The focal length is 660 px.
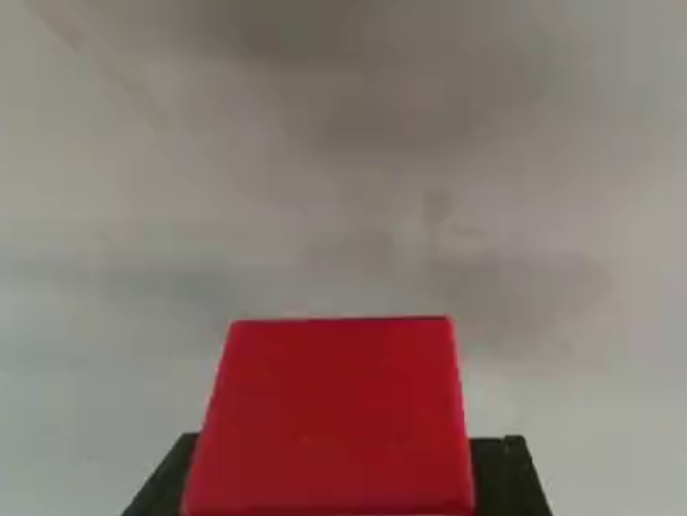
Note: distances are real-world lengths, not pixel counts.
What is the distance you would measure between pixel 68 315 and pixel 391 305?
4.25 inches

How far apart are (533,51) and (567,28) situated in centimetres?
1.0

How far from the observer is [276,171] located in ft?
0.624

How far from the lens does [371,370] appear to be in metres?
0.131

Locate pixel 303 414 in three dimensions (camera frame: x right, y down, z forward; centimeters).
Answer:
(-0.7, 2.9, 12.2)

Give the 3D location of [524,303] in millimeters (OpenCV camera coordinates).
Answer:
(60, 15, 214)

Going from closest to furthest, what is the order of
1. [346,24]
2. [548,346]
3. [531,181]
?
[346,24] → [531,181] → [548,346]

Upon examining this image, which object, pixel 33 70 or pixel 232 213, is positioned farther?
pixel 232 213

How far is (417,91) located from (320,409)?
92 mm

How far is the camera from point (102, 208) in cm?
20.1

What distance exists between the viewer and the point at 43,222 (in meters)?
0.205

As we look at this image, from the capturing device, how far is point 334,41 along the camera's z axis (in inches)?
6.59

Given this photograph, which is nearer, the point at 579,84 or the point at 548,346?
the point at 579,84

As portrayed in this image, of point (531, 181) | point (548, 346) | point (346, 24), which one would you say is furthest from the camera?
point (548, 346)

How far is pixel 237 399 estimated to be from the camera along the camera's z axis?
12.6 cm

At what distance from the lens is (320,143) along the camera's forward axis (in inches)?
7.26

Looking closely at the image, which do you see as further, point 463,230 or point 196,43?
point 463,230

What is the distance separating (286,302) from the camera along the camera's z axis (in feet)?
0.716

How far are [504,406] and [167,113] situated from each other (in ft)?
0.511

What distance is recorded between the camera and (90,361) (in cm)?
23.9

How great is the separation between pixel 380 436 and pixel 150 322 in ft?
0.431

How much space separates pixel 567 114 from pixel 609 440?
0.466 feet

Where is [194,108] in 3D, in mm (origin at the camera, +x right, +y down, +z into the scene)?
(-40, -40, 180)
